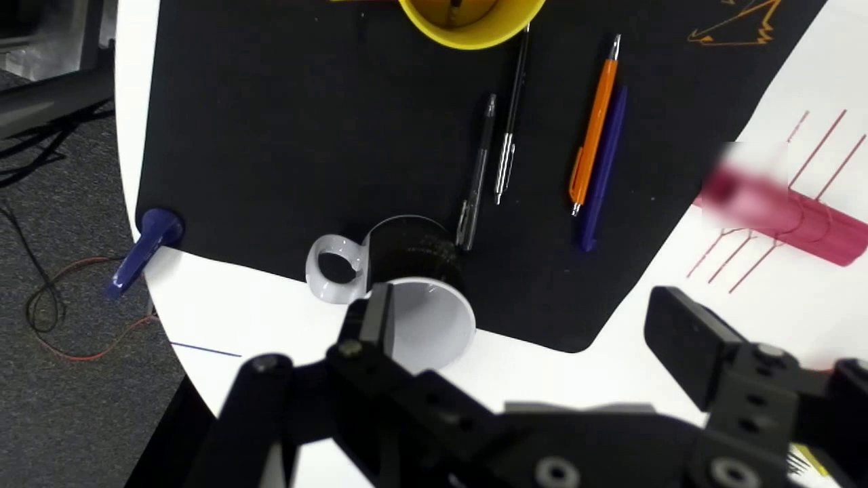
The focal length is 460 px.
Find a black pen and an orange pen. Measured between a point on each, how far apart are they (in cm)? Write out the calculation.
Black pen: at (465, 234), depth ≈ 39.3 cm
Orange pen: at (580, 180), depth ≈ 37.2 cm
Offset across the image ≈ 10.0 cm
Depth offset = 39.3 − 37.2 = 2.1 cm
Total distance = √(offset across the image² + depth offset²) = √(10.0² + 2.1²) = 10.2 cm
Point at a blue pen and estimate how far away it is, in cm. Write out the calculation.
Location: (616, 112)
Opposite edges: (583, 250), (620, 85)
Size in pixels = √((620 − 583)² + (250 − 85)²) = 169 px
True size ≈ 13.7 cm
Distance from the camera = focal length × true size / size in pixels = 460 × 13.7 / 169 = 37.3 cm
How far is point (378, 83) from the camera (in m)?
0.34
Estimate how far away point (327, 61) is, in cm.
32.8
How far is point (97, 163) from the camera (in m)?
1.08
